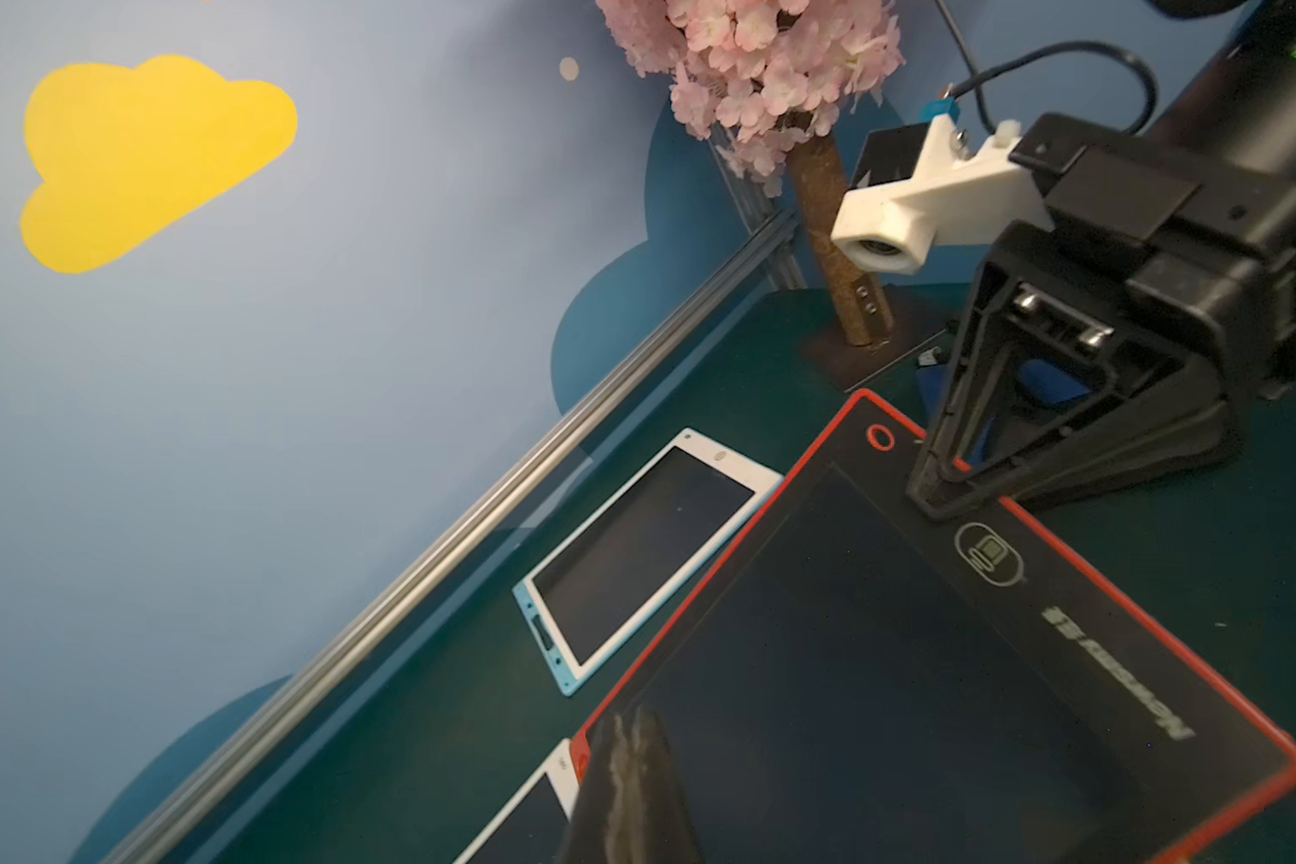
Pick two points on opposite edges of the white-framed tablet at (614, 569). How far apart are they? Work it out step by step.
Actual size: about 26.8 cm
Edge pixels: (537, 645), (735, 452)
Size in the image = sqrt((735 - 537)^2 + (645 - 452)^2) = 277 px
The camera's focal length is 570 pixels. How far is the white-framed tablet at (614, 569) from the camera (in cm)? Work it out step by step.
Depth = focal length * actual size / size in the image = 570 * 26.8 / 277 = 55.1 cm
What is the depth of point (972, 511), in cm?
17.9
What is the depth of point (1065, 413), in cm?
16.0
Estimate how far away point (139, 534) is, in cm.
53.4
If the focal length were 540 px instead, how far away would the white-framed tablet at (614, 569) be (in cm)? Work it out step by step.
Depth = focal length * actual size / size in the image = 540 * 26.8 / 277 = 52.2 cm
